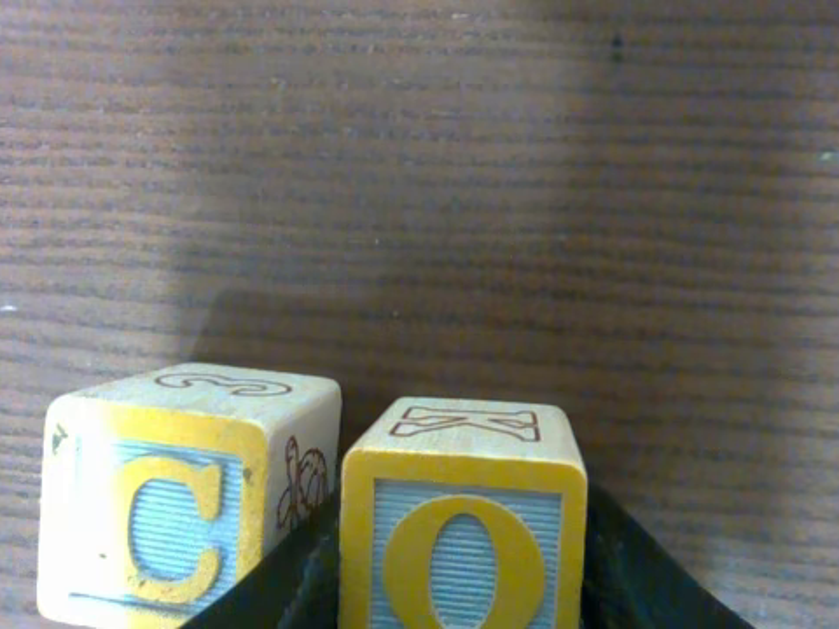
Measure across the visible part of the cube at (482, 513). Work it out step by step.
Physical span ≈ 3.0 cm
Edge pixels: (341, 513), (584, 513)
Span in the image = 584 − 341 = 243 px
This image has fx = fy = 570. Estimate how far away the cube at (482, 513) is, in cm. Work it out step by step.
Depth = focal length × physical span / span in the image = 570 × 3.0 / 243 = 7.0 cm
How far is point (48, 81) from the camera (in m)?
0.100
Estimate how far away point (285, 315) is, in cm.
9.9
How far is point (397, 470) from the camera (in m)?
0.070
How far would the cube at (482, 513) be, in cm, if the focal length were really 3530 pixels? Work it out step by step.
Depth = focal length × physical span / span in the image = 3530 × 3.0 / 243 = 43.6 cm
